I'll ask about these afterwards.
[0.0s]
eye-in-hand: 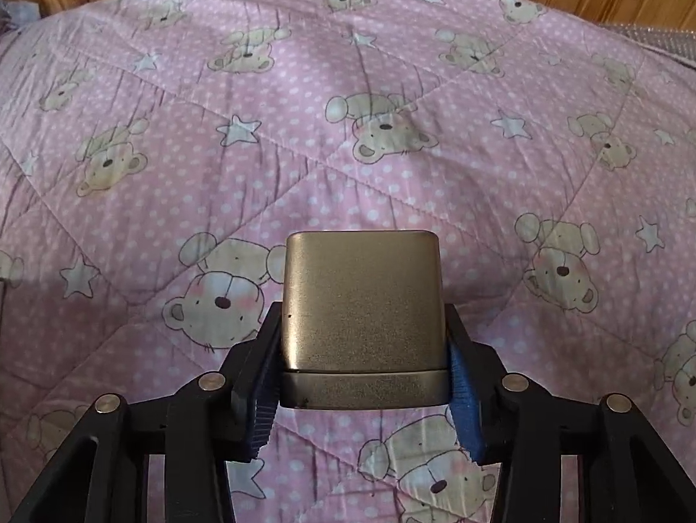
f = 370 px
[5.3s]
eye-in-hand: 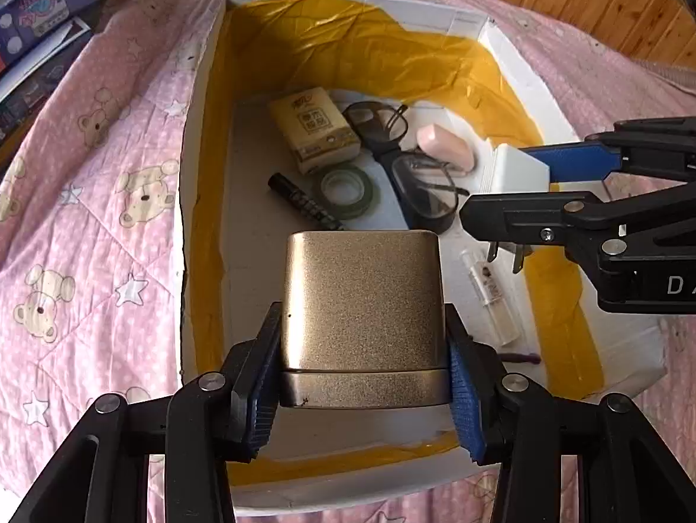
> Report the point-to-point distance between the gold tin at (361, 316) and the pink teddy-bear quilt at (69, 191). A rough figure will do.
30cm
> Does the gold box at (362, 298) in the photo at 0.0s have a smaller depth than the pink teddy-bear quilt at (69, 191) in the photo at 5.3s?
yes
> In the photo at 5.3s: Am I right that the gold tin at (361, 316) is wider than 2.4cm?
yes
